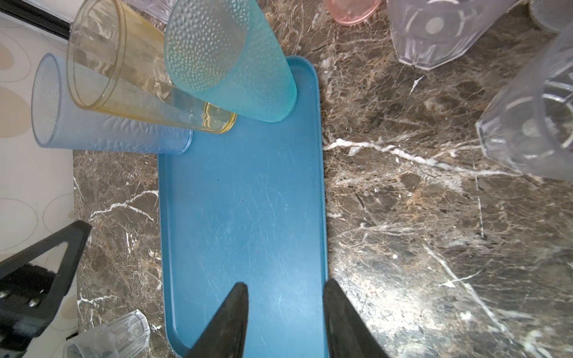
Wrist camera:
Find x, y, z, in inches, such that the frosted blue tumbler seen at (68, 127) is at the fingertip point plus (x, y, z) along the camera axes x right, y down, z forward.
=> (-8.0, -3.7, 3.7)
